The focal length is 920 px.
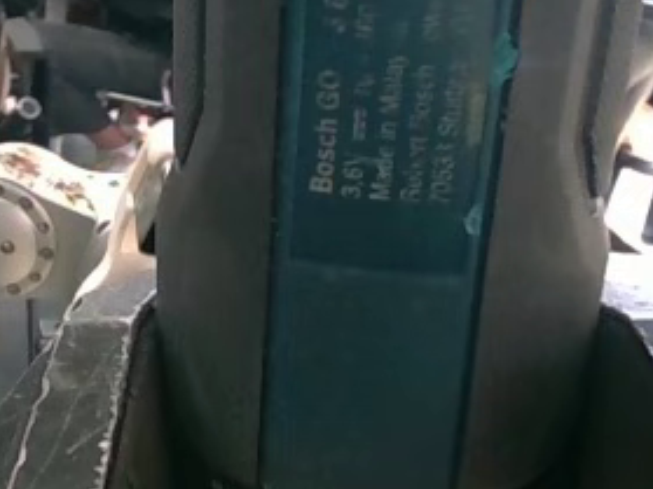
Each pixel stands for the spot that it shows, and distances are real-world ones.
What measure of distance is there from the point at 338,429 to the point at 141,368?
0.02 metres

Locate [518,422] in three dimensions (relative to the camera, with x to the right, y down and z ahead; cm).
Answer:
(1.5, 1.4, 7.5)

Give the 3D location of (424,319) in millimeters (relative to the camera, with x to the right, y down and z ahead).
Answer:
(7, 5, 68)

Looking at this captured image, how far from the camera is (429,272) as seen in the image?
0.07 meters

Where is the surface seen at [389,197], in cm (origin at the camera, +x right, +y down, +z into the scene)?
(0.4, -0.3, 6.4)

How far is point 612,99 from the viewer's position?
0.219 ft

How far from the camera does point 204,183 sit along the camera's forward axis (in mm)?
68

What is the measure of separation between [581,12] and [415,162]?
0.049 ft

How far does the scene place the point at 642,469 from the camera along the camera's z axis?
2.85 inches

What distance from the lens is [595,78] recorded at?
65 millimetres

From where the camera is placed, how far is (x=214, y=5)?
63 millimetres

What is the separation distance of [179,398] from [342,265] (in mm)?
21

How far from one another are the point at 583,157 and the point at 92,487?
4.1 centimetres

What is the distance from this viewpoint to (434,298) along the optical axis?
0.07 metres

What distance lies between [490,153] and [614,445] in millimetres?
29

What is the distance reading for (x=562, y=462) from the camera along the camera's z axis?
81 millimetres

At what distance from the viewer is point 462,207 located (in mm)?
64
